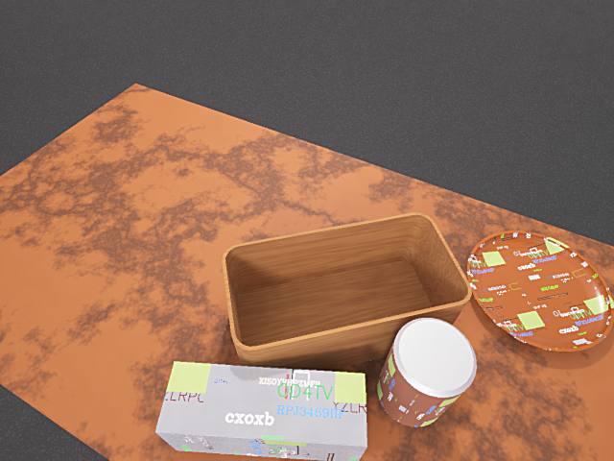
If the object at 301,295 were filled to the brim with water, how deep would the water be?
10 cm.

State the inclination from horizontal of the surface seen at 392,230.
90 deg.

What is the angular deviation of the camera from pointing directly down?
39 deg.

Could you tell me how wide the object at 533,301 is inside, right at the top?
17 cm.

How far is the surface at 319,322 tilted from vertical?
90 deg.

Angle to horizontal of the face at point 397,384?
90 deg.

